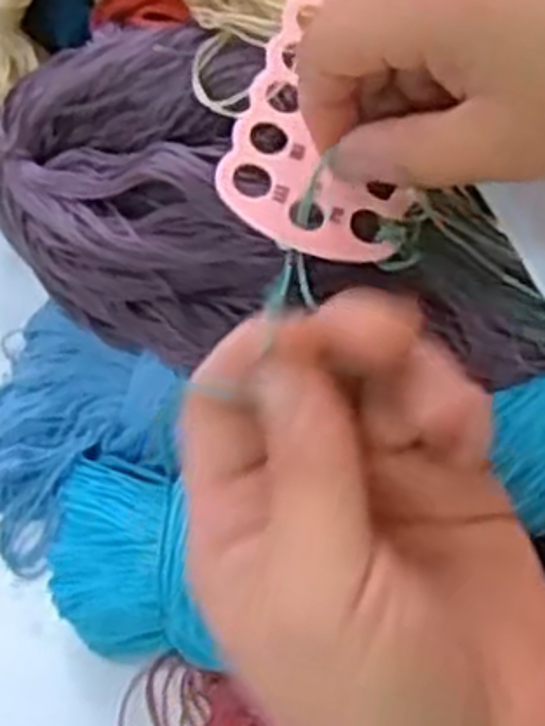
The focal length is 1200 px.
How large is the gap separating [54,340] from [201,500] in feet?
0.728

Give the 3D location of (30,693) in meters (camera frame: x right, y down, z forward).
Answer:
(-0.088, 0.119, 0.459)

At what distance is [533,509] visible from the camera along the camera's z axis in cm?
38.8

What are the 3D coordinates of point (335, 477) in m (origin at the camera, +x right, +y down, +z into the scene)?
(0.013, 0.023, 0.250)

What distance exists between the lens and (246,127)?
0.354m

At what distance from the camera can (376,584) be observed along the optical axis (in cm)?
24.5

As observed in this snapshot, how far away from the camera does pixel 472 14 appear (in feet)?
0.967

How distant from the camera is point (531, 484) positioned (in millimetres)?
384

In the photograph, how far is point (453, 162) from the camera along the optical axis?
31.6 centimetres

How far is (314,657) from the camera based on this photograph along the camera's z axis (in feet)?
0.797

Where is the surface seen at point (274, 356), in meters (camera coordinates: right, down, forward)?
(0.000, -0.002, 0.259)

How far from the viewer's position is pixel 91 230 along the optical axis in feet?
1.336

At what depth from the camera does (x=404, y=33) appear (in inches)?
11.87
